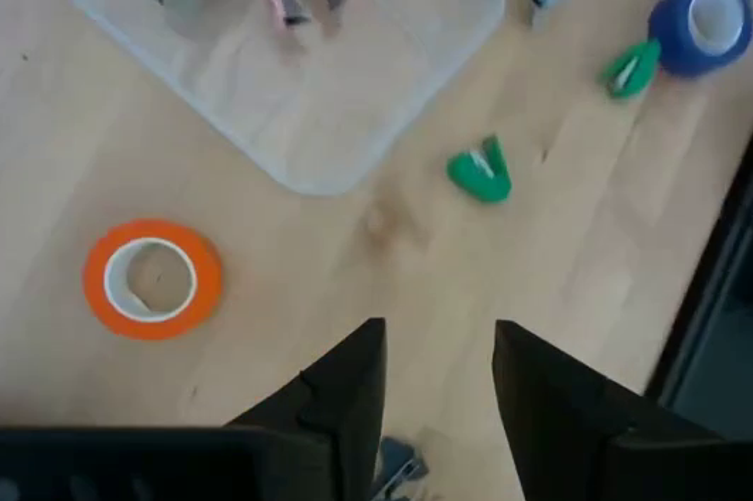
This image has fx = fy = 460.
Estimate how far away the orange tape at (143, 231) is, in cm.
23.4
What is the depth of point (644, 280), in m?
0.324
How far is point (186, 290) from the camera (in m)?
0.254
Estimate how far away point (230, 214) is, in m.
0.259
